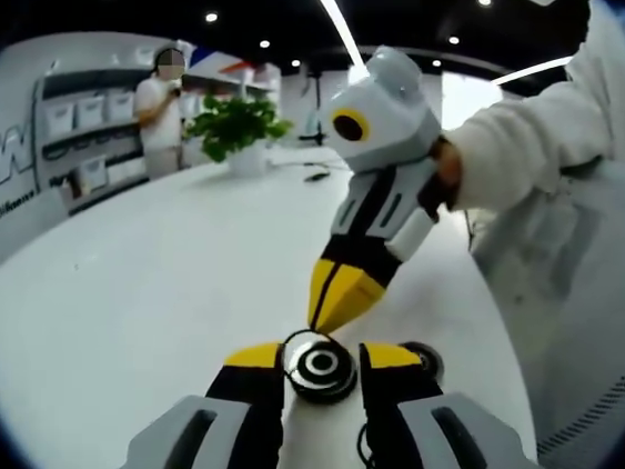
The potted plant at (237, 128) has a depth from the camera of 67.9 cm.
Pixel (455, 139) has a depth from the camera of 16.0 cm.
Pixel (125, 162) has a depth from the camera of 172.3 cm.
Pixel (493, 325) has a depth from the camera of 15.7 cm.
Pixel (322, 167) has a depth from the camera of 88.8 cm.
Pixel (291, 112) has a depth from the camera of 466.3 cm.
